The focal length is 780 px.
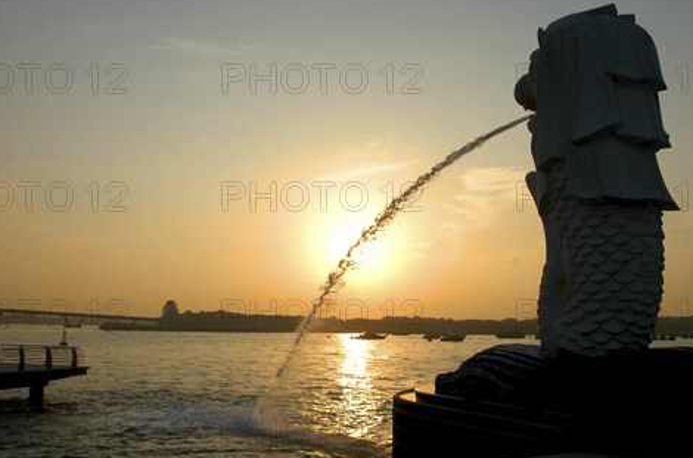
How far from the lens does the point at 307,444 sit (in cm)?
1852

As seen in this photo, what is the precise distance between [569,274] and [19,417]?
67.8 feet

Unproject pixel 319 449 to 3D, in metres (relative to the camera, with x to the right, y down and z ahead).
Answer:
(-0.63, 5.09, 17.85)

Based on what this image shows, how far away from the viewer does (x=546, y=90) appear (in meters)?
12.4

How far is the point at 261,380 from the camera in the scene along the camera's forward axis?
143 ft

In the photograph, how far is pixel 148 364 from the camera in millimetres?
61505

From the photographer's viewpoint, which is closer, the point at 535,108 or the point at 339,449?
the point at 535,108

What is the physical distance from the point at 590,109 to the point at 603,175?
1.05 metres

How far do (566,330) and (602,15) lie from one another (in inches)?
198

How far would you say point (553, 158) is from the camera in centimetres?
1210

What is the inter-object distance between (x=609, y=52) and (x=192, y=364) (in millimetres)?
54533

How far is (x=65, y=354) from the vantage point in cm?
6589

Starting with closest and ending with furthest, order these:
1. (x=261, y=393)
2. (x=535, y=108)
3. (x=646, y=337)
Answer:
(x=646, y=337)
(x=535, y=108)
(x=261, y=393)

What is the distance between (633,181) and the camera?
11.4 metres

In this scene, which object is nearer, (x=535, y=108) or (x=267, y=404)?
(x=535, y=108)

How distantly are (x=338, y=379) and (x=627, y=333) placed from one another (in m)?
36.4

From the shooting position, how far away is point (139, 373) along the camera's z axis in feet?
162

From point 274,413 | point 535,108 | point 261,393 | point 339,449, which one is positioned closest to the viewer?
point 535,108

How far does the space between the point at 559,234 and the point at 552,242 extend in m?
0.60

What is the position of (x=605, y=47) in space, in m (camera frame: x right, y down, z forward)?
(3.95, -2.76, 11.77)

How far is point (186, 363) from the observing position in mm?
64317

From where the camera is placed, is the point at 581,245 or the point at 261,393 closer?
the point at 581,245

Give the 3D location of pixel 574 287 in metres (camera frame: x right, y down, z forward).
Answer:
(3.41, 0.88, 11.54)
